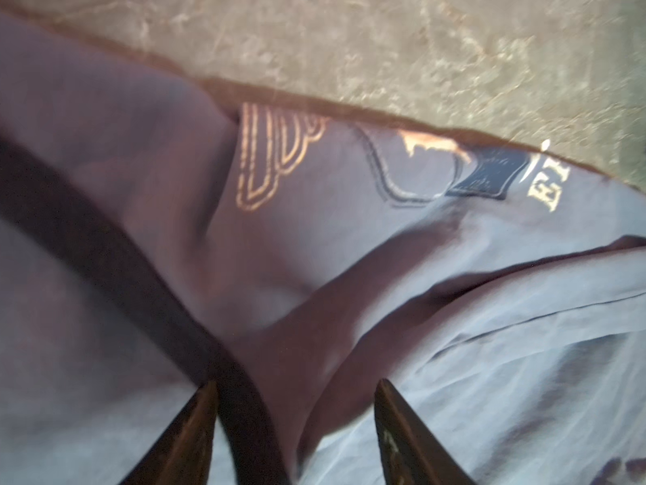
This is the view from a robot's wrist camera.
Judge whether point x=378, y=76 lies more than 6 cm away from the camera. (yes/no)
Yes.
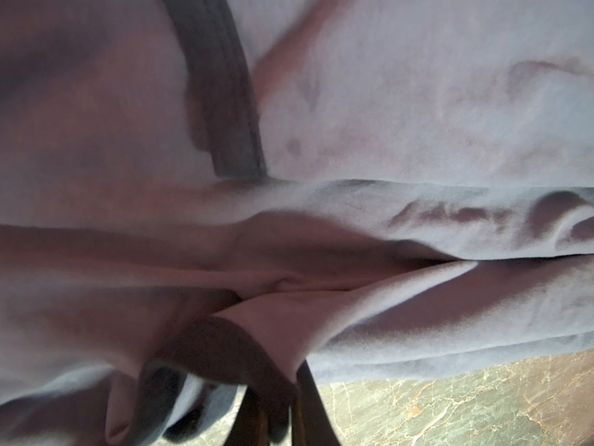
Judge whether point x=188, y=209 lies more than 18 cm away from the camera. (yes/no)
No.
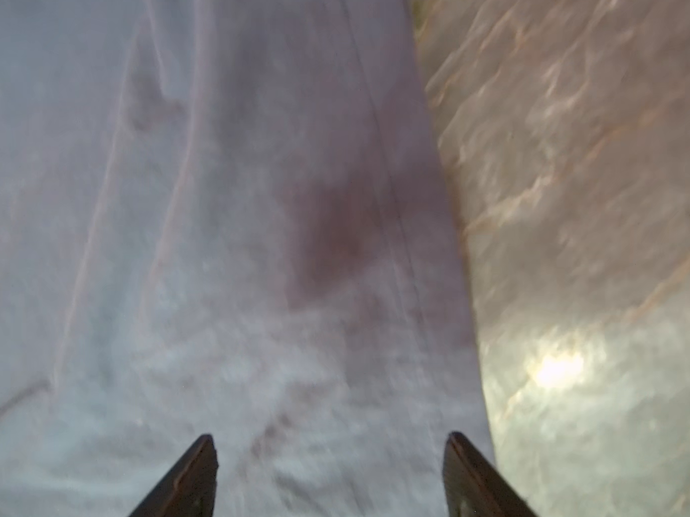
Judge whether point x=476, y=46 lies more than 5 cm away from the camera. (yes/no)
Yes.
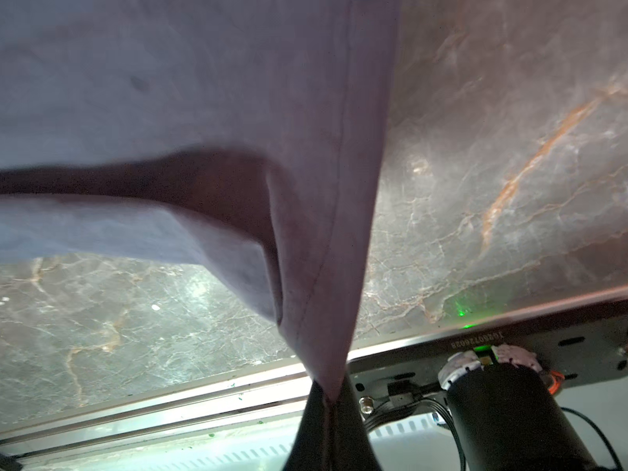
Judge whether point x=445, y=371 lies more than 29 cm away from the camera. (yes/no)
No.
